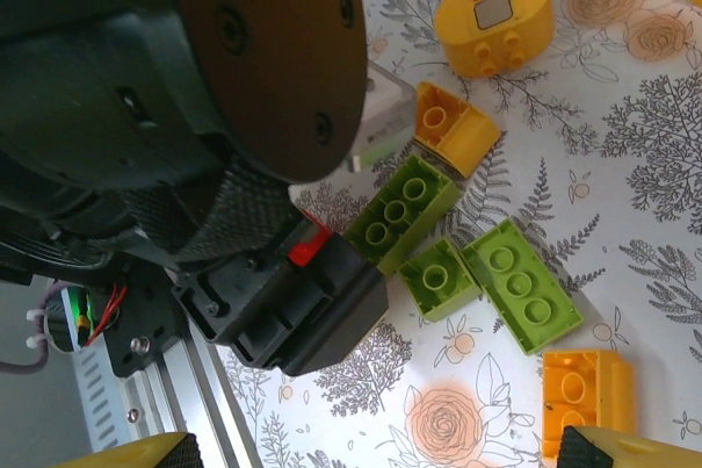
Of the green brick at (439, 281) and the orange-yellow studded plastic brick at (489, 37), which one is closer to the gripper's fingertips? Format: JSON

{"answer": "green brick"}

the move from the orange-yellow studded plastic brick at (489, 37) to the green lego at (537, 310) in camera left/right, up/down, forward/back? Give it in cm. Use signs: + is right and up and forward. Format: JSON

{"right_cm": 1.7, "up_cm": -14.6, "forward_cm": -2.3}

